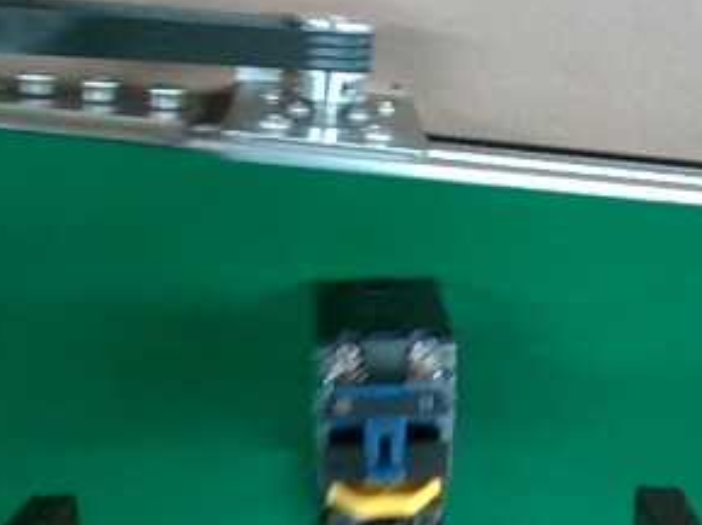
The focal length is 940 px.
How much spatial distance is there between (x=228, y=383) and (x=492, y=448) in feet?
0.224

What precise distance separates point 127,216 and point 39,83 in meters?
0.036

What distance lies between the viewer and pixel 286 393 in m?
0.235

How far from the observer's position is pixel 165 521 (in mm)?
247

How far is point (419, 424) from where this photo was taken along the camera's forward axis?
0.213m

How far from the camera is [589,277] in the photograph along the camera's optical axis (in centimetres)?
22.6

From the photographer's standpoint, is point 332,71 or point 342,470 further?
point 332,71

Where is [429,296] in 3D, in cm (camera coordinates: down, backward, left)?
(0.7, -22.0, -1.9)

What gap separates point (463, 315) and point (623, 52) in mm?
105

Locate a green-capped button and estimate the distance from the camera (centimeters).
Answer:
[386,499], 21.4 centimeters

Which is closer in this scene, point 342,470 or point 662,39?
point 342,470

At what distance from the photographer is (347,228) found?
0.720ft

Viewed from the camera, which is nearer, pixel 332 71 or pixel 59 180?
pixel 59 180

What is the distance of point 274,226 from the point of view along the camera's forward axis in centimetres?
21.9

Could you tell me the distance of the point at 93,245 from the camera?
0.220 meters

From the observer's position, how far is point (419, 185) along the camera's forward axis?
21.6 centimetres

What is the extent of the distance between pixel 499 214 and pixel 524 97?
73 millimetres

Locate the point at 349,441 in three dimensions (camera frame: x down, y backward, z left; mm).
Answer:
(39, -214, 0)
